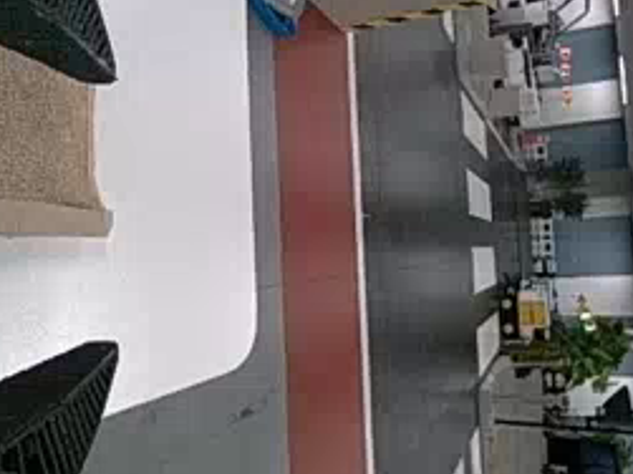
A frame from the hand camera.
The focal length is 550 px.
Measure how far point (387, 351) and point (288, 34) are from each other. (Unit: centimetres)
Somewhere around 201 centimeters.
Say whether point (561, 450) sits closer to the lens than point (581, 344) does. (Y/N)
N
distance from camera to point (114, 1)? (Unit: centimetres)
Approximately 33 centimeters.
